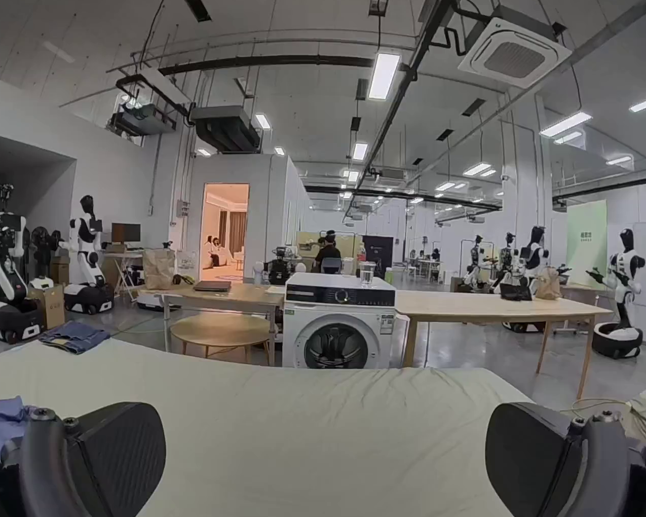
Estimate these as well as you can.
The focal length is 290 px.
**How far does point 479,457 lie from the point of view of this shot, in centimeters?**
Roughly 51.3 cm

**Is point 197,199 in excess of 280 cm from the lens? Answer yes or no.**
Yes

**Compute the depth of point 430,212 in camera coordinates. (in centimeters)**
Roughly 789.0 cm

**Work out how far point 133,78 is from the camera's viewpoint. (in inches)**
Roughly 131.8 in

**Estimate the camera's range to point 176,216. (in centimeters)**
Roughly 582.8 cm

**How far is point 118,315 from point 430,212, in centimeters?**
Roughly 779.5 cm

